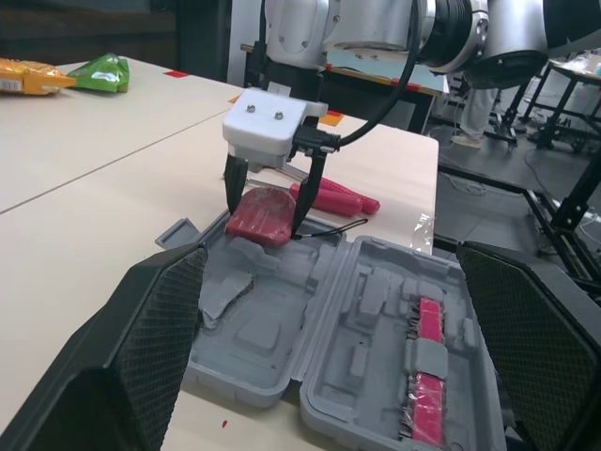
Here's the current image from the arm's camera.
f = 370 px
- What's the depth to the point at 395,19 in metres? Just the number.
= 0.261
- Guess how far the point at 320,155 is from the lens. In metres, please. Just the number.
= 0.298
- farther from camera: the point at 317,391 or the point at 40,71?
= point at 40,71
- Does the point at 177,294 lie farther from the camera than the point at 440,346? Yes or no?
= No.
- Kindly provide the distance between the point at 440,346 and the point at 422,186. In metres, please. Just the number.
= 0.323
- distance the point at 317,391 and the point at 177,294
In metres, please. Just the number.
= 0.170
